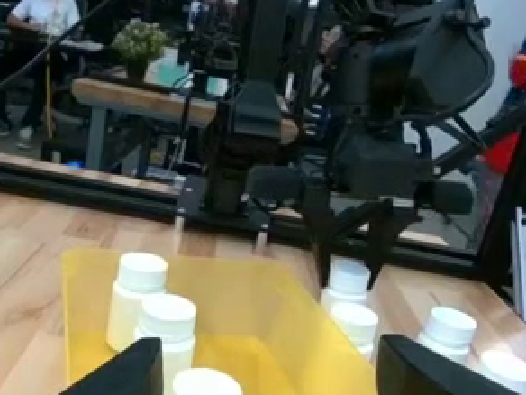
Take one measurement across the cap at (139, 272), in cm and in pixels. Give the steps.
Real size ≈ 3.5 cm
Endpoints: (117, 272), (166, 272)
Size in pixels = 166 − 117 = 49 px
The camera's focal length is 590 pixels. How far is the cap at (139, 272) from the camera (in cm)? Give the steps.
Distance from the camera = focal length × real size / size in pixels = 590 × 3.5 / 49 = 42.1 cm
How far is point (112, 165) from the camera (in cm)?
213.4
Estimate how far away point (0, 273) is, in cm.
52.9
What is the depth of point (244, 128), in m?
0.676
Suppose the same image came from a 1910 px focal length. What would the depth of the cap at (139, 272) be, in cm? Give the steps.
Distance from the camera = focal length × real size / size in pixels = 1910 × 3.5 / 49 = 136.4 cm
